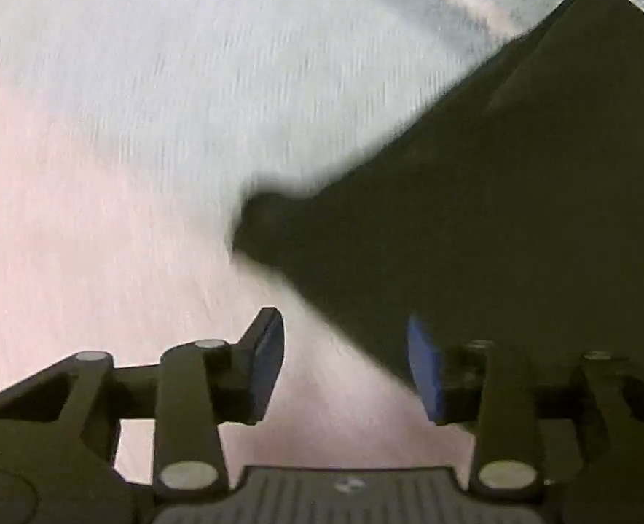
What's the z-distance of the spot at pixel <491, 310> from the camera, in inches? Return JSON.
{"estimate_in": 11.3}
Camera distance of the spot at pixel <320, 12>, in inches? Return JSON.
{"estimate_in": 14.3}
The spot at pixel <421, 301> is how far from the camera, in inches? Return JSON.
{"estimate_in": 11.3}
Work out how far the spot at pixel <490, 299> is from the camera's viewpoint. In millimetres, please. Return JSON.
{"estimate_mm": 289}
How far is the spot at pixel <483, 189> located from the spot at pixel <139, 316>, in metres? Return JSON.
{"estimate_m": 0.210}
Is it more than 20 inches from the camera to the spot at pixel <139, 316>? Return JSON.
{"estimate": false}
